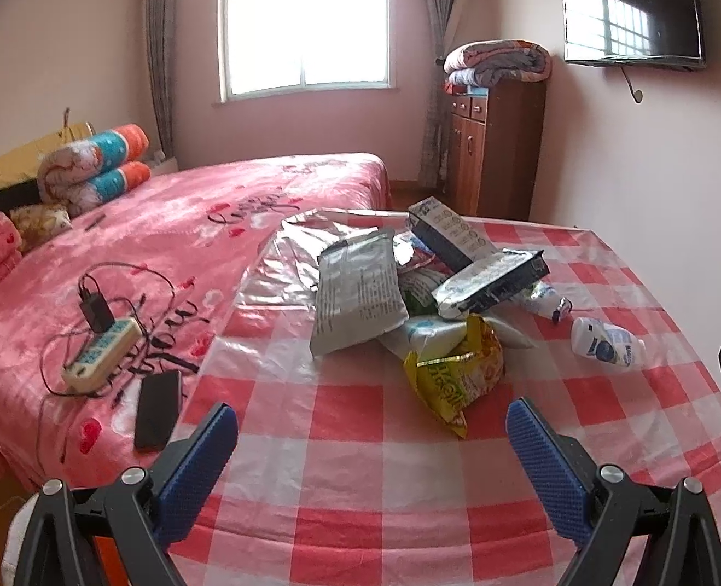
Question: the depth at the point at (430, 465) (cm)? Round it.
Answer: 21 centimetres

Question: the depth at the point at (362, 434) (cm)? Round it.
Answer: 24 centimetres

Question: the depth at the point at (590, 132) (cm)? Round it.
Answer: 96 centimetres

Question: the depth at the point at (610, 285) (cm)? Round it.
Answer: 39 centimetres

Question: the depth at the point at (125, 330) (cm)? Round it.
Answer: 47 centimetres

Question: the depth at the point at (469, 91) (cm)? Round it.
Answer: 167 centimetres

Question: The point at (645, 312) is how far from the camera (cm)? Round it.
Answer: 34 centimetres

